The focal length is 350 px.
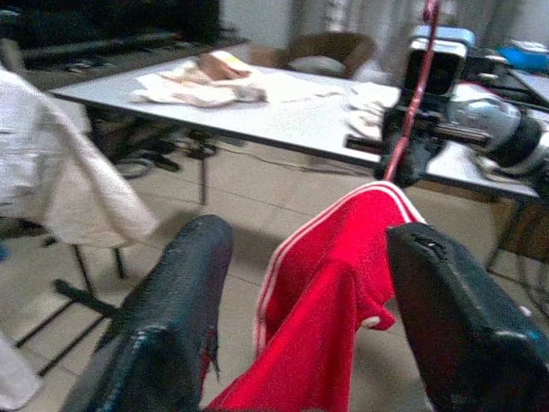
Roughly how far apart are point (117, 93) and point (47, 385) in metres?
0.815

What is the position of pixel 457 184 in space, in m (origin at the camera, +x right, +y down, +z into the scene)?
(0.337, -0.043, 0.659)

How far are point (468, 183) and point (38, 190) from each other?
2.977 ft

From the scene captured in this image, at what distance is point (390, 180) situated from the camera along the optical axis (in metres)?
0.251

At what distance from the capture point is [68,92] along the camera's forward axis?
920 mm

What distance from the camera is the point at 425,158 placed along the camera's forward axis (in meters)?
0.264

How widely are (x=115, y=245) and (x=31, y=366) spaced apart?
45.9cm

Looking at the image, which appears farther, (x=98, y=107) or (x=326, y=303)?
(x=98, y=107)

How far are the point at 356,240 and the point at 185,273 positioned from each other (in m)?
0.128

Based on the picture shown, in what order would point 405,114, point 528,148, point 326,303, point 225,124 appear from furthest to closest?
point 225,124 > point 528,148 > point 405,114 > point 326,303

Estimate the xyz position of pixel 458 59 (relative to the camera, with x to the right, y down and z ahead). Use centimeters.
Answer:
(14.1, -11.7, 27.4)

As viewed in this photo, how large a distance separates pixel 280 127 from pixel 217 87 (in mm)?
249

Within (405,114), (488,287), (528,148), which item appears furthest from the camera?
(528,148)

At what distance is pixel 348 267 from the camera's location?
0.163 metres

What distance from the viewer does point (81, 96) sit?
89.8 centimetres

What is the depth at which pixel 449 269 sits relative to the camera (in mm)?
71

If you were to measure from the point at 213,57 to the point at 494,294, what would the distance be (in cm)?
100.3

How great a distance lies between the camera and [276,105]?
96.4cm

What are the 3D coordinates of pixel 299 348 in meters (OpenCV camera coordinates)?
(0.008, 0.057, 0.140)

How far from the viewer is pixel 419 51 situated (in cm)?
28.1

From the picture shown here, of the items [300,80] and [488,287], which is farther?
[300,80]

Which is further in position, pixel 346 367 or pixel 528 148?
pixel 528 148

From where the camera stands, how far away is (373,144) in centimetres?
32.5
